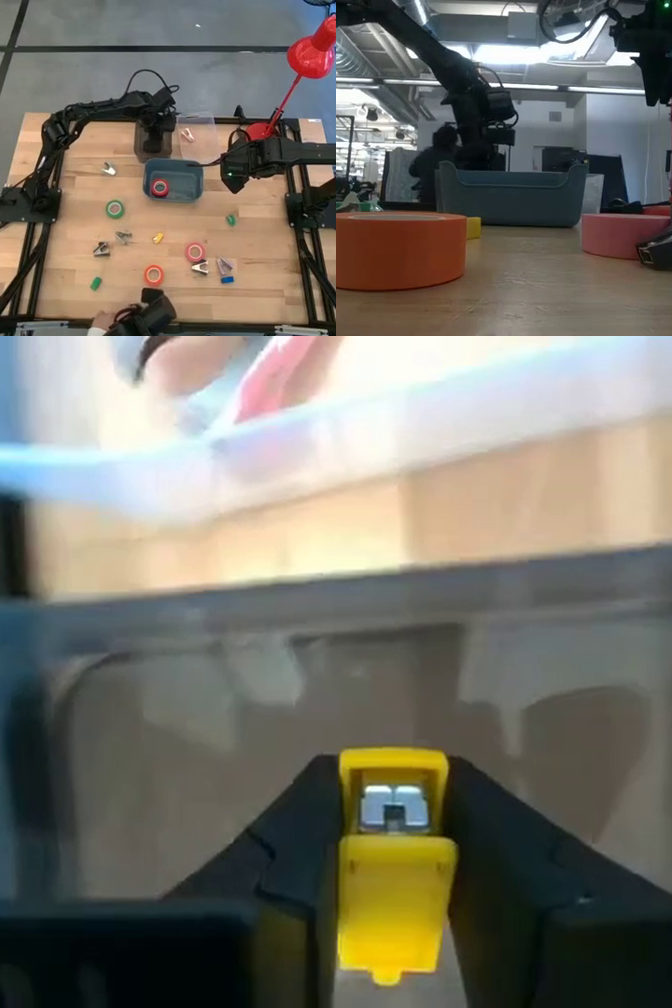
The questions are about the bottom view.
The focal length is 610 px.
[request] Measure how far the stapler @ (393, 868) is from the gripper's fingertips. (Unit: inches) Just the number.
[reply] 1.2
